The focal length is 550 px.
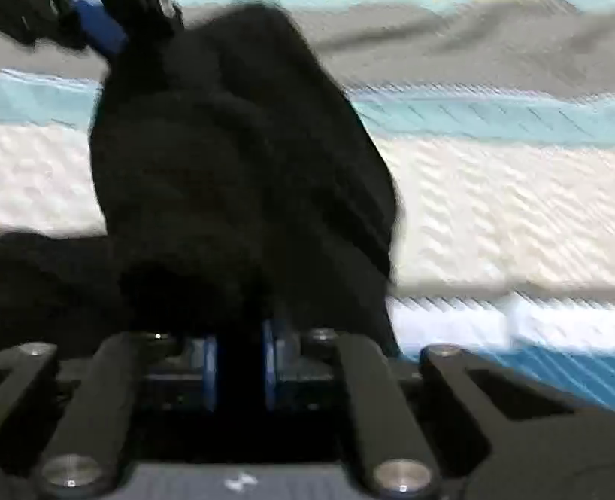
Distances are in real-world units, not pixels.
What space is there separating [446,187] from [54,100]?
18.83 inches

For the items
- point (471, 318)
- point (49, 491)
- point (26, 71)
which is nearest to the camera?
point (49, 491)

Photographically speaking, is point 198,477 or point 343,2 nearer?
point 198,477

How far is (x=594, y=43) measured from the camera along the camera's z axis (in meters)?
0.62

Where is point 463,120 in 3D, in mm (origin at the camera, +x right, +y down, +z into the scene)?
(170, -134, 576)

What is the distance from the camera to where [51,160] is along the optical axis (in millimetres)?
495

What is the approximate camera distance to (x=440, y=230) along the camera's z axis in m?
0.39

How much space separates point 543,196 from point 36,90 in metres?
0.59

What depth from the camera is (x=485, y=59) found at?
623 mm

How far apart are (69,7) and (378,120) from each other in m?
0.45

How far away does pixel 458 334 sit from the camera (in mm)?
295

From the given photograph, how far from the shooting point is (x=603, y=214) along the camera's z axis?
0.40m

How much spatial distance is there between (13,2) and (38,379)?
0.15 metres

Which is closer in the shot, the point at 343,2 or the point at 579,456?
the point at 579,456

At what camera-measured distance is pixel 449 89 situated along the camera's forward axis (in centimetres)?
60.1

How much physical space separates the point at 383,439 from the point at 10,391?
0.05 metres

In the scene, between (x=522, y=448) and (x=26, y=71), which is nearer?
(x=522, y=448)

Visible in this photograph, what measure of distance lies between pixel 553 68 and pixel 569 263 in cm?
36.8

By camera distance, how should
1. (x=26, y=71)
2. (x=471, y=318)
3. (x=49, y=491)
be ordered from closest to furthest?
(x=49, y=491) < (x=471, y=318) < (x=26, y=71)

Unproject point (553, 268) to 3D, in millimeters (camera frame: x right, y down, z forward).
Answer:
(161, 16, 342)

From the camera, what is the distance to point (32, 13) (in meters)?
0.17

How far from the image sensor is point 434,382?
85mm

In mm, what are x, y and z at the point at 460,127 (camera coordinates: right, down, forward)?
(165, -125, 571)
